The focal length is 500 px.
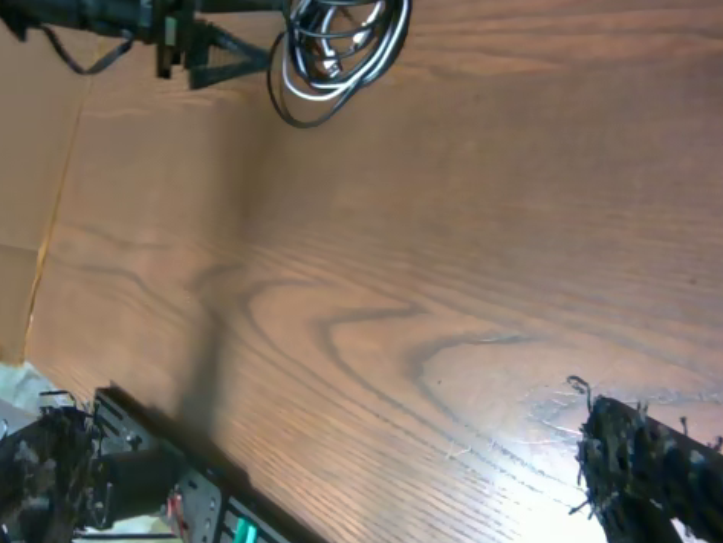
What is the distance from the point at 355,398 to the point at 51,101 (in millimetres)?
809

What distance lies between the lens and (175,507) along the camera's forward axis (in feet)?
1.576

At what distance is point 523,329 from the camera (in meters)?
0.329

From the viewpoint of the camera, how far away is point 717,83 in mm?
285

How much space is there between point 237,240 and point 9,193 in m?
0.568

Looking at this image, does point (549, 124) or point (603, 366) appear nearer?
point (603, 366)

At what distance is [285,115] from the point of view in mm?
506

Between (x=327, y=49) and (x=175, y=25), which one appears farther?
(x=327, y=49)

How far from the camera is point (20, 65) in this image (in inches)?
31.21

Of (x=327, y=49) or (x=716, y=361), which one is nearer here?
(x=716, y=361)

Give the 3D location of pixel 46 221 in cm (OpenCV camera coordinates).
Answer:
(-57.9, -9.3, 86.7)

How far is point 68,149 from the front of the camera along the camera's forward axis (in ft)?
2.869

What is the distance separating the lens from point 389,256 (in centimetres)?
40.3

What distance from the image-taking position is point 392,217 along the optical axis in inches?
15.98

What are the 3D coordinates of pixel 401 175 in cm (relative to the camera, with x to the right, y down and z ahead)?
(3.2, -7.8, 40.7)

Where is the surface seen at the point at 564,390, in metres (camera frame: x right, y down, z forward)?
(0.122, 0.072, 0.309)

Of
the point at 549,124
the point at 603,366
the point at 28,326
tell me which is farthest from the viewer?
the point at 28,326

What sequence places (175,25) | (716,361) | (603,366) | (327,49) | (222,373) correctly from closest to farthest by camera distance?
(716,361) < (603,366) < (175,25) < (327,49) < (222,373)

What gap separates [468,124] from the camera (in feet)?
1.234

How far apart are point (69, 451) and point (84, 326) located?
29.37 inches

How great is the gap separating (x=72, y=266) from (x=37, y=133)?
10.10 inches

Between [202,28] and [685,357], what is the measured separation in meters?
0.445

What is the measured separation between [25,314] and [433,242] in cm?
83.7
